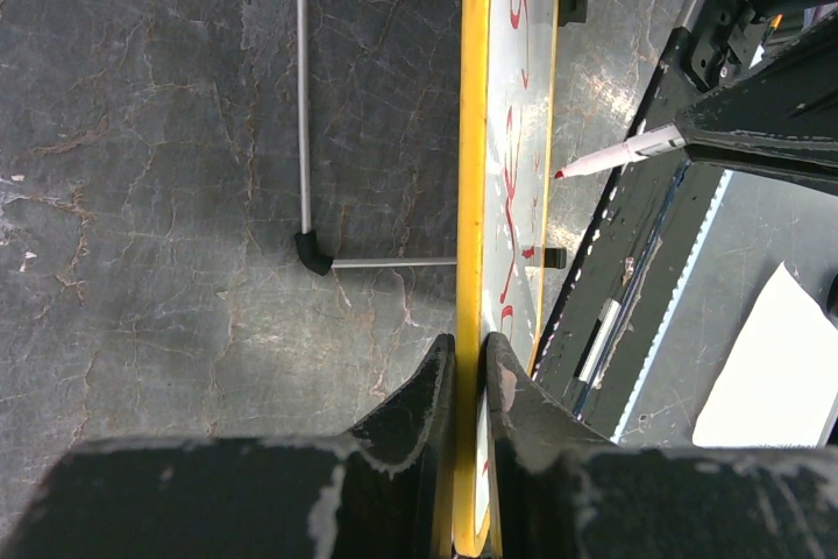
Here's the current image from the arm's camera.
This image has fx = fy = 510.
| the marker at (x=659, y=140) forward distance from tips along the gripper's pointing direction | 9 cm |
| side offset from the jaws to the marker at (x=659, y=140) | 7 cm to the right |
